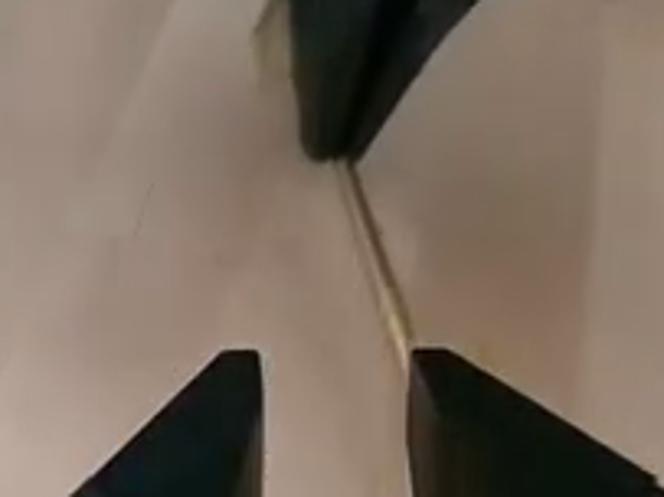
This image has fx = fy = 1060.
Question: From where this photo was taken, how far away is the spot at pixel [397, 21]? Use millimetres. No need to be exact.
Answer: 262 mm.

Question: The spot at pixel [194, 50] further away than the spot at pixel [384, 8]?
Answer: Yes.

Question: Let me know the depth of the spot at pixel [390, 394]. Use millimetres. No need to be exact.
Answer: 268 mm.

